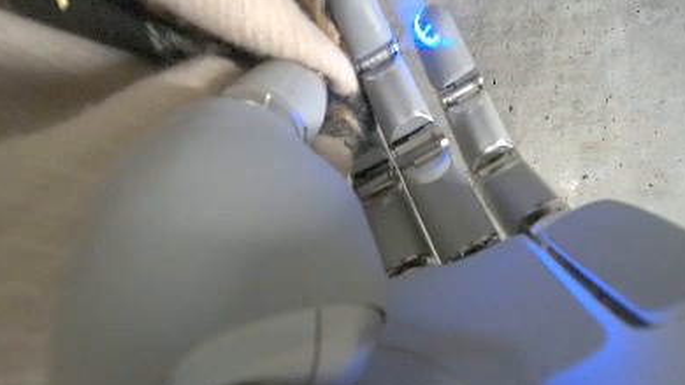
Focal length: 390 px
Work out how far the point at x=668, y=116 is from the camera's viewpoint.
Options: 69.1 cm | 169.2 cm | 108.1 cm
69.1 cm
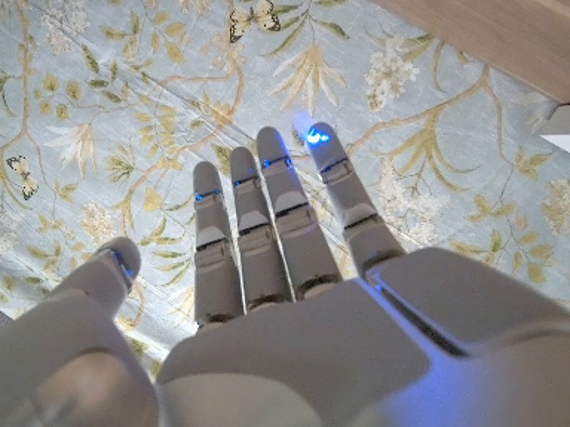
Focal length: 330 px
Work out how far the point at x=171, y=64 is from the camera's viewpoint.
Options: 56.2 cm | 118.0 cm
56.2 cm
